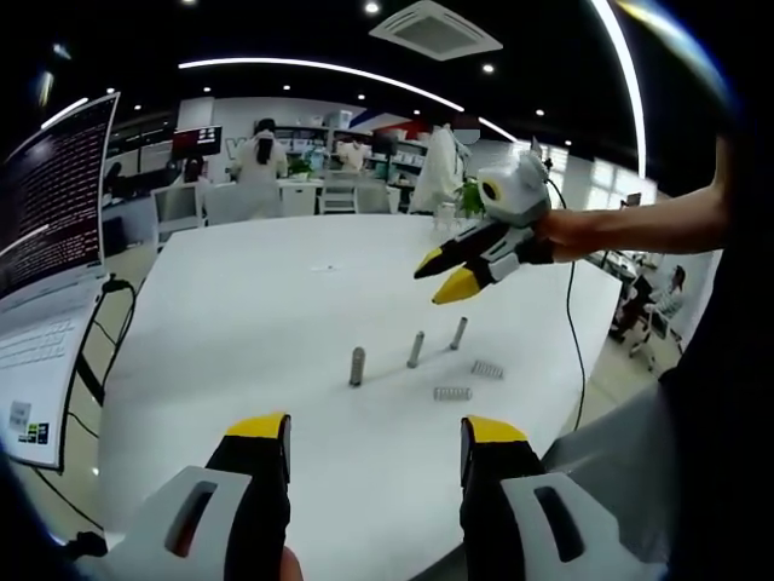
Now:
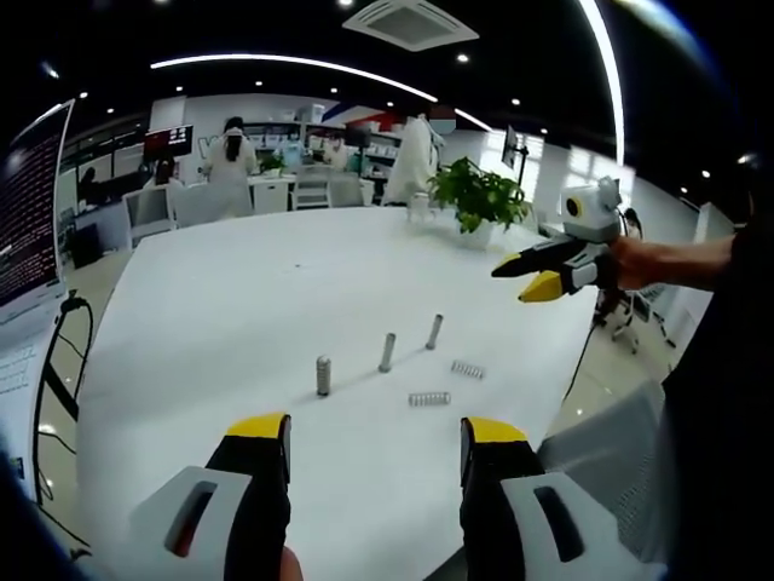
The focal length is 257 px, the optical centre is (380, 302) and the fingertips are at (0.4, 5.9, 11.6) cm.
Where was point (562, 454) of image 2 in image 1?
[568, 455]
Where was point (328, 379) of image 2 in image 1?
[361, 370]
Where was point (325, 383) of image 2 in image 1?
[359, 373]
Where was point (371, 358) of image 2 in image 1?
[400, 355]
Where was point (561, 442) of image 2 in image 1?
[568, 443]
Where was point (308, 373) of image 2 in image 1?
[340, 365]
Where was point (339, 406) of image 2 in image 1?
[369, 395]
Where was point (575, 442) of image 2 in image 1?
[582, 440]
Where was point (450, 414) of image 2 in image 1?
[467, 410]
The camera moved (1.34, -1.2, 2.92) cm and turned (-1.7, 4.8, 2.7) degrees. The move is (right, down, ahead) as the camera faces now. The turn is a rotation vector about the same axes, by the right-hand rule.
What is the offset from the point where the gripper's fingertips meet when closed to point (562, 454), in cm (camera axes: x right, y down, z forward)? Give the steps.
In image 1: (568, 455)
Lens distortion: too large to triangulate
Depth by eye ≈ 20.5 cm
Right of the camera ≈ 21.6 cm
Down from the camera ≈ 17.9 cm
Offset = (right, down, depth) − fingertips = (21.6, 17.9, 20.5) − (0.4, 5.9, 11.6) = (21.2, 12.0, 8.9) cm
If I closed now, would that point be between the fingertips? no
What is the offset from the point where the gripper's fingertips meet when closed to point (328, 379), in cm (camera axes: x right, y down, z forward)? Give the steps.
In image 1: (361, 370)
Lens distortion: too large to triangulate
Depth by eye ≈ 27.6 cm
Right of the camera ≈ -5.9 cm
Down from the camera ≈ 8.6 cm
Offset = (right, down, depth) − fingertips = (-5.9, 8.6, 27.6) − (0.4, 5.9, 11.6) = (-6.3, 2.7, 16.0) cm
If I closed now, would that point be between the fingertips? no
